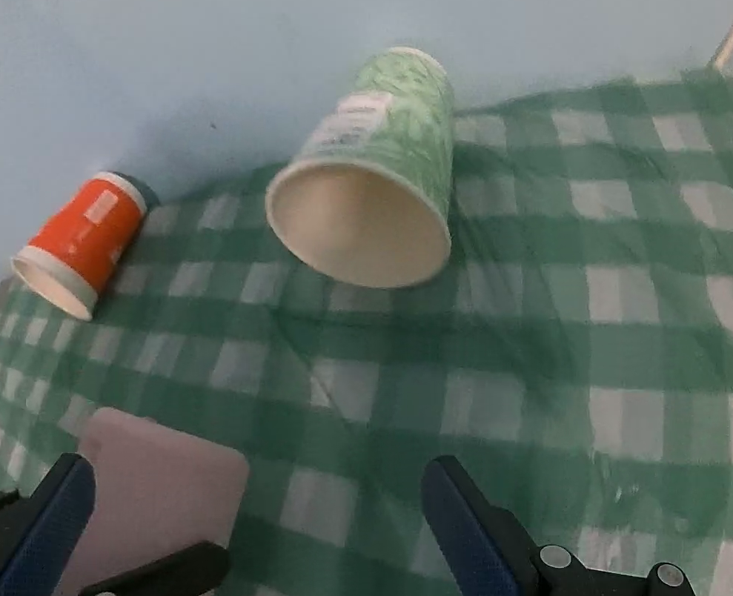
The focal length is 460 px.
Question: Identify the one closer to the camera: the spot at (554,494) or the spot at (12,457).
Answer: The spot at (554,494) is closer.

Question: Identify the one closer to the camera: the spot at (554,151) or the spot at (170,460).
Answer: The spot at (170,460) is closer.

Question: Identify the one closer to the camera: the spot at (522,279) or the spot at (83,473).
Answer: The spot at (83,473) is closer.

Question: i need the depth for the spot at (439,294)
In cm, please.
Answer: I'd say 22.8 cm.

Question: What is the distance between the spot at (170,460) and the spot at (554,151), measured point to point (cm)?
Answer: 25.4 cm or so.

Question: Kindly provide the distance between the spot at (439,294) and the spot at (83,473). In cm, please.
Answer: Straight line: 17.9 cm.

